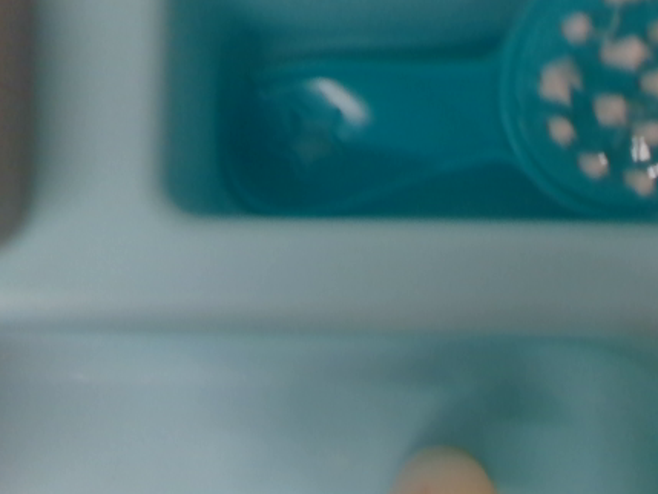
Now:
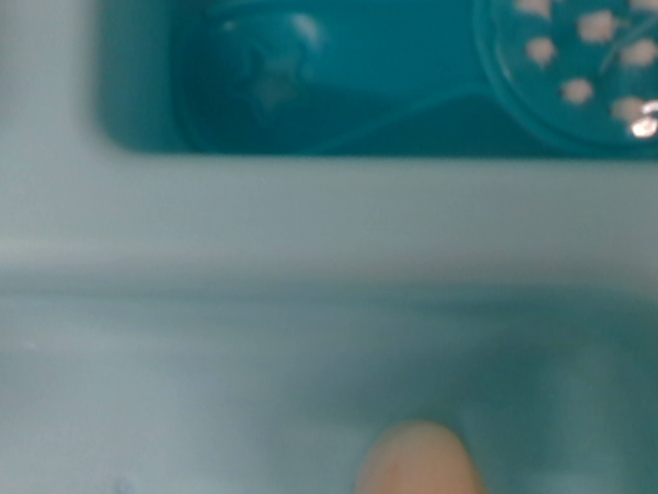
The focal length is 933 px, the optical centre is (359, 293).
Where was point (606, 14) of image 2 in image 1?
[620, 99]
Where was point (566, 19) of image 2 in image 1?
[584, 104]
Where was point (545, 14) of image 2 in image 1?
[565, 100]
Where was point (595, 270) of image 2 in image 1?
[609, 322]
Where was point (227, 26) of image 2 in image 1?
[270, 90]
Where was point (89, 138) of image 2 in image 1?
[155, 203]
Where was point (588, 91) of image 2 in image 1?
[602, 162]
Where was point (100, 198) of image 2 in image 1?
[164, 257]
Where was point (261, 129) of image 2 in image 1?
[299, 183]
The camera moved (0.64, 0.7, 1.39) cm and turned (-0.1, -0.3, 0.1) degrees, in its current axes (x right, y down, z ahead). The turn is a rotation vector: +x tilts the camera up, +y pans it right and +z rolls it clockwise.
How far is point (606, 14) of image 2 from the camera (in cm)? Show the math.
Match in image 1: (620, 99)
Lens distortion: small
With the camera's turn undone = (620, 99) rotated by (0.1, 0.3, -0.1) degrees = (625, 97)
Parallax in y = 97 - 14 = 83 px
Pixels from centre = 97 - 293 = -196 px
Depth = (focal length * move down - pixels from centre * move ahead) / parallax = (933 * 0.7 - (-196) * 1.39) / 83 = (653.1 - (-272.44)) / 83 = 925.54 / 83 = 11.2 cm
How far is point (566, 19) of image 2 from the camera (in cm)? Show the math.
Match in image 1: (584, 104)
Lens distortion: small
With the camera's turn undone = (584, 104) rotated by (0.1, 0.3, -0.1) degrees = (589, 102)
Parallax in y = 102 - 19 = 83 px
Pixels from centre = 102 - 293 = -191 px
Depth = (focal length * move down - pixels from centre * move ahead) / parallax = (933 * 0.7 - (-191) * 1.39) / 83 = (653.1 - (-265.49)) / 83 = 918.59 / 83 = 11.1 cm
